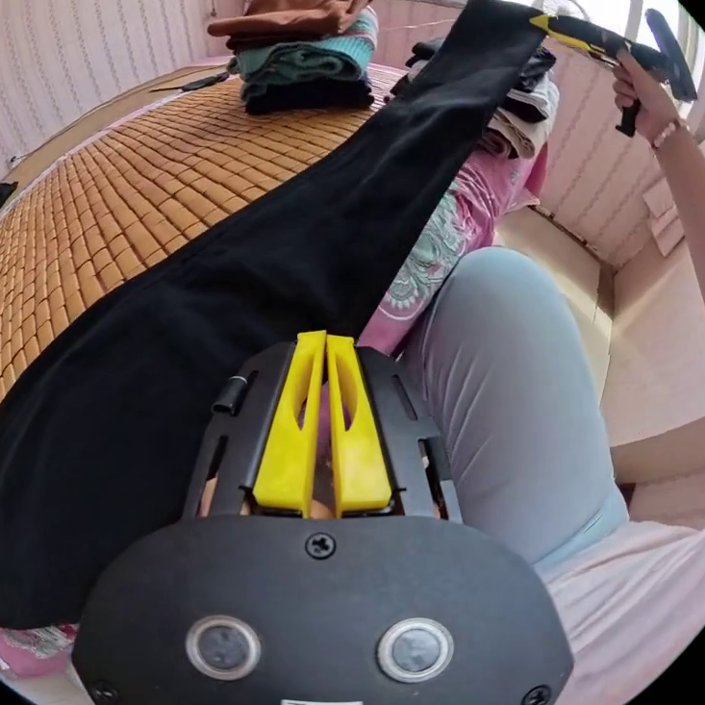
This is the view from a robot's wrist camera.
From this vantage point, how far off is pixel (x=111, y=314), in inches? 7.6 inches
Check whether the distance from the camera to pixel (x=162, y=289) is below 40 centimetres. yes
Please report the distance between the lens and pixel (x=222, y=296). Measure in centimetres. 21.7 centimetres
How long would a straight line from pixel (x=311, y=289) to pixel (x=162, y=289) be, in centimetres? 14.5 centimetres
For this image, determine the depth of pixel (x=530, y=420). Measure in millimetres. 246 millimetres
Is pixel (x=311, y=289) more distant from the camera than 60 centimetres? no
